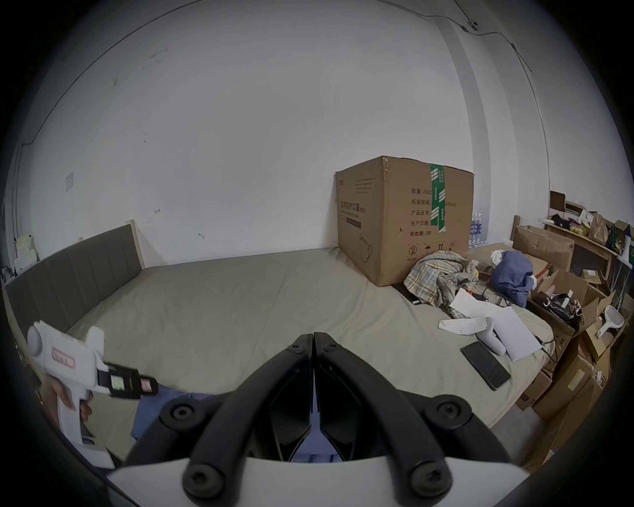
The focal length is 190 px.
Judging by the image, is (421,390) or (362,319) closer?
(421,390)

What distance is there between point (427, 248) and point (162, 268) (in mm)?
1552

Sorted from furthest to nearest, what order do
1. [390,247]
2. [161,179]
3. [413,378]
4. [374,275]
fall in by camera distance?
[161,179]
[374,275]
[390,247]
[413,378]

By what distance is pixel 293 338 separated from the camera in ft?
1.514

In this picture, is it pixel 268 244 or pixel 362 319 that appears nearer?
pixel 362 319

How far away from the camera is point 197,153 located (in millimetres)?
921

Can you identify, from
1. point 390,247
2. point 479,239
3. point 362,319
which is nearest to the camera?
point 362,319

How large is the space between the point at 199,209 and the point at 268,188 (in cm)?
47.2

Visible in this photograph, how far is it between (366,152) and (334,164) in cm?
23.4

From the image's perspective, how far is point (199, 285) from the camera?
2.498 feet

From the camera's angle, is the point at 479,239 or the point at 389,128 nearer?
the point at 389,128

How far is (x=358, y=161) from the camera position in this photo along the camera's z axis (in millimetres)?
1103

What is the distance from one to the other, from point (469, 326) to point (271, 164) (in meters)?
1.218

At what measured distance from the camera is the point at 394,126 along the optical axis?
1041 millimetres

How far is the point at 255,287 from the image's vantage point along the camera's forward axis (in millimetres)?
739

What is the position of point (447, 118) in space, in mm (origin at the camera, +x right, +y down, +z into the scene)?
(1094, -1134, 1047)

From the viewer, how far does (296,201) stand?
3.715 feet

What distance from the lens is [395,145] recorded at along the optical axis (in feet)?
3.576

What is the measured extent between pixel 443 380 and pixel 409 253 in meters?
0.496

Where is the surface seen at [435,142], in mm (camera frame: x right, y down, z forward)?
(932, -879, 1114)

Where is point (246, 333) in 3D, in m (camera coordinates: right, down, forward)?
(-0.200, 0.224, 0.478)

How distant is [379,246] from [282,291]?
40.8 cm

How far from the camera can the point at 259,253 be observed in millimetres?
1192
